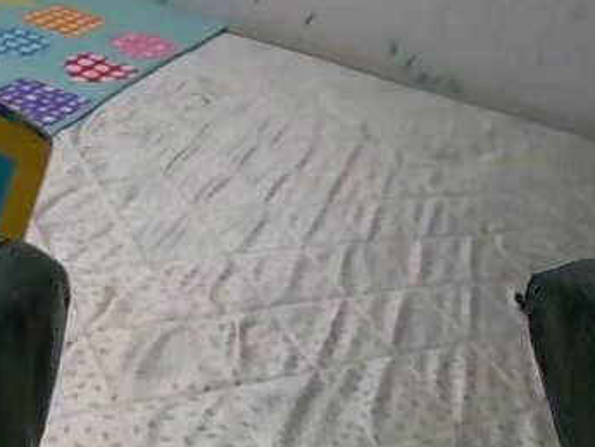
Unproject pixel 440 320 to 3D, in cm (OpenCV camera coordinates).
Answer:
(15.5, 10.6, 77.5)

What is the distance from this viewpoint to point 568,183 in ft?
3.838

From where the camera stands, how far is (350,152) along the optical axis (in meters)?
1.096

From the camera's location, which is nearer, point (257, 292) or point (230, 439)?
point (230, 439)

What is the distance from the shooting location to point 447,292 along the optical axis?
825 mm

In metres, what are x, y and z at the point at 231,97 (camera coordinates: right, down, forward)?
(-0.110, -0.210, 1.178)

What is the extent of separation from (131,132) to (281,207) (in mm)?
262

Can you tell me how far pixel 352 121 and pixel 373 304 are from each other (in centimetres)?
50.1

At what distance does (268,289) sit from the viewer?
75.5cm

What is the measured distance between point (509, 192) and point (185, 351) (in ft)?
2.102

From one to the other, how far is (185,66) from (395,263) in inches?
24.08

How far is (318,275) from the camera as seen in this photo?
31.36 inches

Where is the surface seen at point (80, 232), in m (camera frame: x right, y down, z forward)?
(-0.244, 0.010, 0.772)

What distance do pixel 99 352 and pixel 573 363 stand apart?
0.579 m

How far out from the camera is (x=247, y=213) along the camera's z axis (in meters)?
0.877

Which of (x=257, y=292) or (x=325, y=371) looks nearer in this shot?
(x=325, y=371)

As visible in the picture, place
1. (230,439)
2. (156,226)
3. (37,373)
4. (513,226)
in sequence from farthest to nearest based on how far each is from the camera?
(513,226), (156,226), (230,439), (37,373)

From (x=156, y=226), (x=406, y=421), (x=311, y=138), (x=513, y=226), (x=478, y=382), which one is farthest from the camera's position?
(x=311, y=138)

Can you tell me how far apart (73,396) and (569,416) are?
0.541 m

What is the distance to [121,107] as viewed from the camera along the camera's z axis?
1.059 m

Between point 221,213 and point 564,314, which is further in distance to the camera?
point 221,213

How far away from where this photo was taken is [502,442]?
641 mm

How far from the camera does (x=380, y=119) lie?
1235 mm
